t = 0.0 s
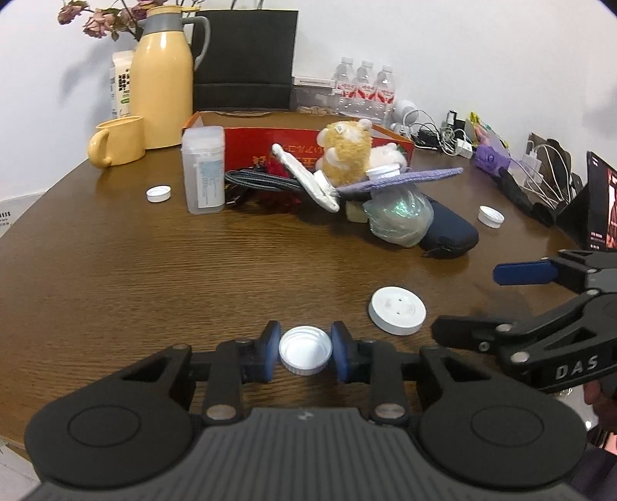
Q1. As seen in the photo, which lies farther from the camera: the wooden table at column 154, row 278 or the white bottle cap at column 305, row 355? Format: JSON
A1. {"answer": "wooden table"}

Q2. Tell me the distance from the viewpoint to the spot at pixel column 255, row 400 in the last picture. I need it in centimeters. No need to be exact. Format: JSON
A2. {"answer_cm": 14}

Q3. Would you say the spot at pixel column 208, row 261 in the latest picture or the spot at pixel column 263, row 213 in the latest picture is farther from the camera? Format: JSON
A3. {"answer": "spot at pixel column 263, row 213 in the latest picture"}

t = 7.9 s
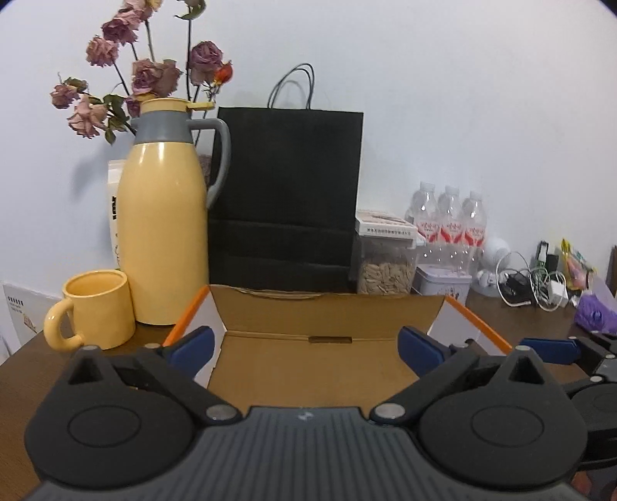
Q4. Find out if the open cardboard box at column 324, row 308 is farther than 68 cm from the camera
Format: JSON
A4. {"answer": false}

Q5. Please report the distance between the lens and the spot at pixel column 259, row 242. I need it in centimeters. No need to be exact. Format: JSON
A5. {"answer_cm": 49}

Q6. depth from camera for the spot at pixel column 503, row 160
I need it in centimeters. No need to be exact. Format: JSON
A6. {"answer_cm": 55}

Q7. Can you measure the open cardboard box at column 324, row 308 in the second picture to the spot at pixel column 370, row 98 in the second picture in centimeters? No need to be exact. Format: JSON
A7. {"answer_cm": 44}

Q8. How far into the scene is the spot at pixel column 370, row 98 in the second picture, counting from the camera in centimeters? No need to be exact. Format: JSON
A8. {"answer_cm": 52}

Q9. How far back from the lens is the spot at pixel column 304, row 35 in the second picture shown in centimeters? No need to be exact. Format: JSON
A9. {"answer_cm": 48}

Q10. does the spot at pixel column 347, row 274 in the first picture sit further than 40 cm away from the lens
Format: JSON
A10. {"answer": false}

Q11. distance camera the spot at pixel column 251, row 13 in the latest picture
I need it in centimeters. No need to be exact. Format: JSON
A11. {"answer_cm": 46}

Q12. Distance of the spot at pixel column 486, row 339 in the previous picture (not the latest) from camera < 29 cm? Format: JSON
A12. {"answer": true}

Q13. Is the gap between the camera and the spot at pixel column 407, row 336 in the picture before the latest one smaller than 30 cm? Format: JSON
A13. {"answer": true}

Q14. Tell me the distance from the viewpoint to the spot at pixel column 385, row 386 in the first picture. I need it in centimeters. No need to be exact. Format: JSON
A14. {"answer_cm": 7}

